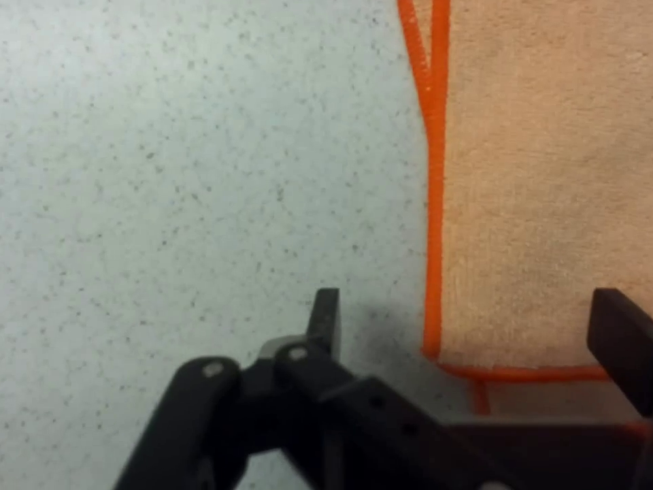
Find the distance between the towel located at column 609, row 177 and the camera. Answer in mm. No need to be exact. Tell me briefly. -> The depth is 168 millimeters.
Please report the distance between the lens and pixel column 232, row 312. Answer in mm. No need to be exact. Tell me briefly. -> I'd say 190 millimeters.
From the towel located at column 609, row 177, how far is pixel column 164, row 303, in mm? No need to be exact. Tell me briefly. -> It comes to 168 millimeters.
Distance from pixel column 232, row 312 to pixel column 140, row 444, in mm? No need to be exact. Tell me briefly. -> Estimated: 98 millimeters.
